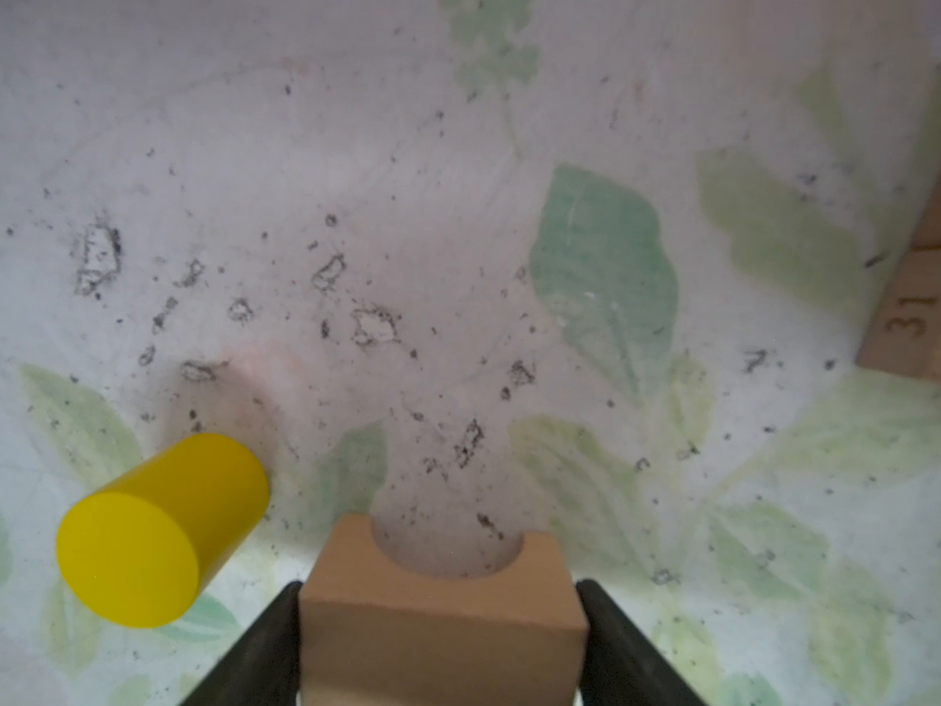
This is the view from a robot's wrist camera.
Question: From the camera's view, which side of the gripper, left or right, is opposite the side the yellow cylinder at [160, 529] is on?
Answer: Right.

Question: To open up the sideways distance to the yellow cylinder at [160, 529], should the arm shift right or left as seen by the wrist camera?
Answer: Right.

